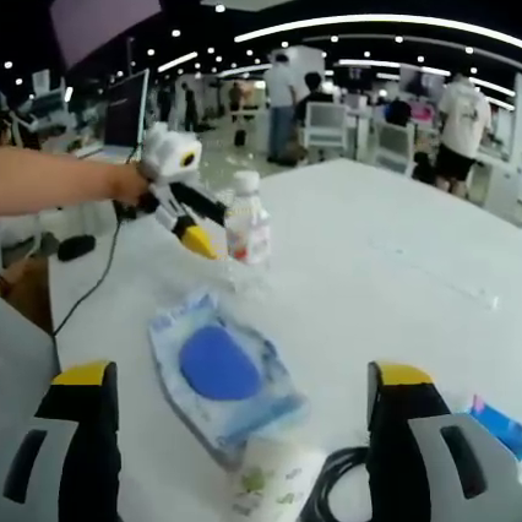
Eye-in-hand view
Prompt: Judging by the image, how wide do you think the bottle is?
[A] 2.2 inches
[B] 1.3 inches
[C] 6.8 inches
[D] 3.9 inches
Response: A

Prompt: Based on this photo, what's the distance between the bottle at (249, 242) and the blue tissue pack at (227, 382)?
[A] 6.8 inches
[B] 3.4 inches
[C] 1.7 inches
[D] 13.4 inches
Response: A

Prompt: closer to camera: the bottle or the blue tissue pack at (227, 382)?
[A] the blue tissue pack
[B] the bottle
Response: A

